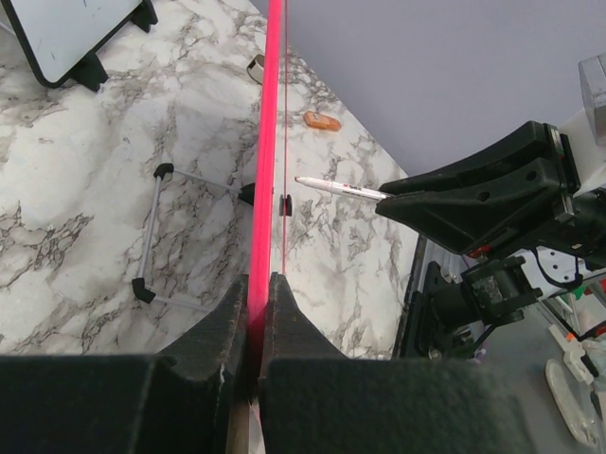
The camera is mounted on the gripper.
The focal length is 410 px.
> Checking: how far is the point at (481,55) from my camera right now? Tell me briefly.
That's 71.3 cm.
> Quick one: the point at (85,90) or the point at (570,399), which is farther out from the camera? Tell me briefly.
Probably the point at (570,399).
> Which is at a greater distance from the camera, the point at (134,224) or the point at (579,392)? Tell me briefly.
The point at (579,392) is further away.
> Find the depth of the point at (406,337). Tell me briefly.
Roughly 57.2 cm.
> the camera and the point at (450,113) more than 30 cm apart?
Yes
